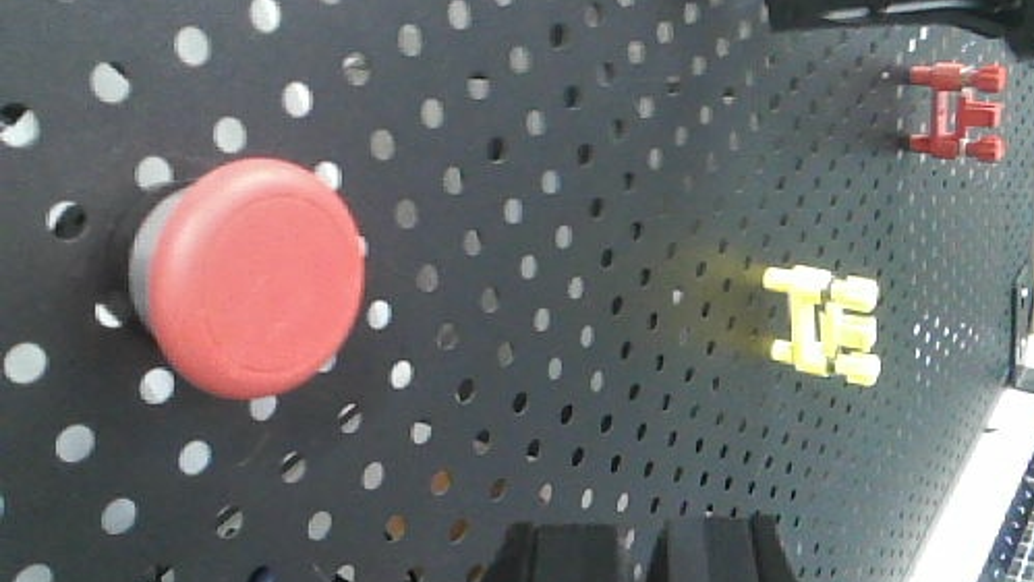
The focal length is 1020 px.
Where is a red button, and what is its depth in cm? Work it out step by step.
Pixel: (253, 276)
Edges: (155, 339), (352, 216)
Apparent size = √((352 − 155)² + (339 − 216)²) = 232 px
Actual size ≈ 4.2 cm
Distance = focal length × actual size ÷ apparent size = 1020 × 4.2 ÷ 232 = 18.5 cm
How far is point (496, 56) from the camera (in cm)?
24.0
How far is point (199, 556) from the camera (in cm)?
20.2
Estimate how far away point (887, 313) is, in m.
0.512
